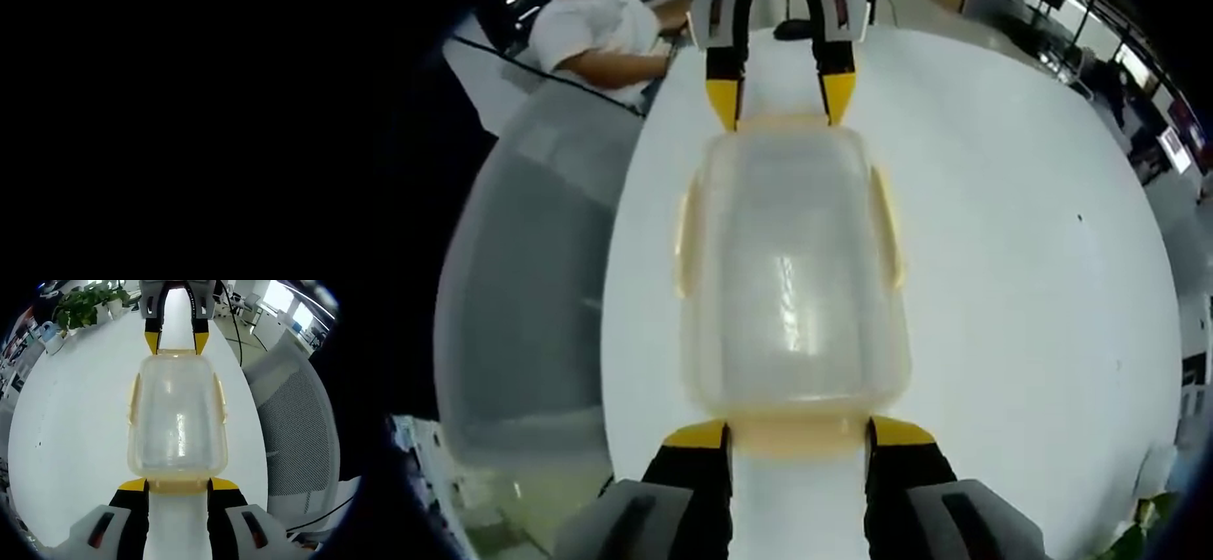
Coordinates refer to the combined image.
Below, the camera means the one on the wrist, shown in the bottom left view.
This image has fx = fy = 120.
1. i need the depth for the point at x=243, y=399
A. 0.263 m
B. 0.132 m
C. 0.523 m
A. 0.263 m
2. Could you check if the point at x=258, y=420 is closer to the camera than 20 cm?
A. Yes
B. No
B. No
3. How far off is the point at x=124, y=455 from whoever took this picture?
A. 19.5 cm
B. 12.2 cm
A. 19.5 cm
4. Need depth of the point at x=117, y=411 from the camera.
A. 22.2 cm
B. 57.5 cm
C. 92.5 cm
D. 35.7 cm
A. 22.2 cm
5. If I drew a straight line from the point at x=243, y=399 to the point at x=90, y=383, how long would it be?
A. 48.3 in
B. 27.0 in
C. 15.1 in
C. 15.1 in
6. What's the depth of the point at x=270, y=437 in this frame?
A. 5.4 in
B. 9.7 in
B. 9.7 in
